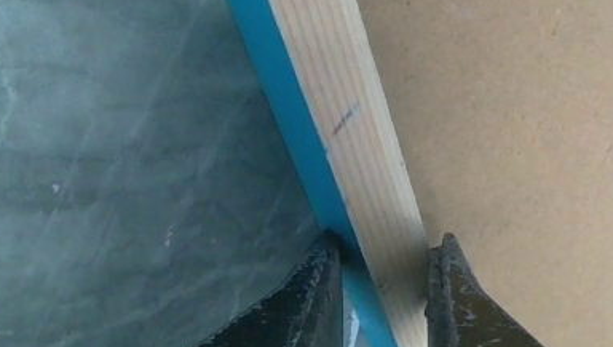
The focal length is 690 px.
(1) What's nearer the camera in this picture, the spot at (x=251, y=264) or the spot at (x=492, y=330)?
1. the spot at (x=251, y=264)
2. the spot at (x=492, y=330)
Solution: 2
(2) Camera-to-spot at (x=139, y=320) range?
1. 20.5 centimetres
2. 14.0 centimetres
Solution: 2
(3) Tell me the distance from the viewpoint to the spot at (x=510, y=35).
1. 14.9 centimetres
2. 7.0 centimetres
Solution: 1
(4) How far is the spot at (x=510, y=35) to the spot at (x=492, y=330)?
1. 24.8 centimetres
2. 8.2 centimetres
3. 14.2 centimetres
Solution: 2
